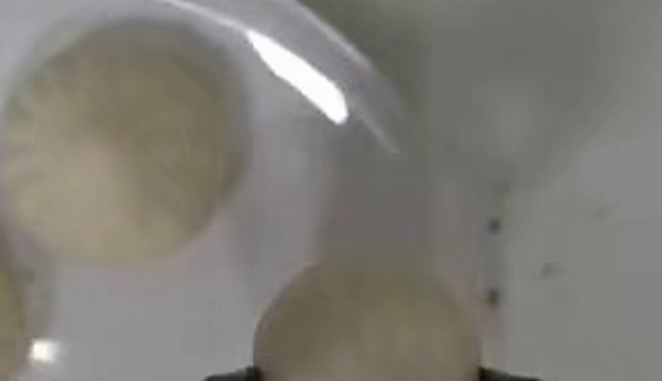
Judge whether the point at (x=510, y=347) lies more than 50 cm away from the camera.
no
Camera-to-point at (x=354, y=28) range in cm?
34.5 cm
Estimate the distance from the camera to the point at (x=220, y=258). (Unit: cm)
32.9 cm
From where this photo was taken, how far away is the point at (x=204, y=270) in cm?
32.8 cm
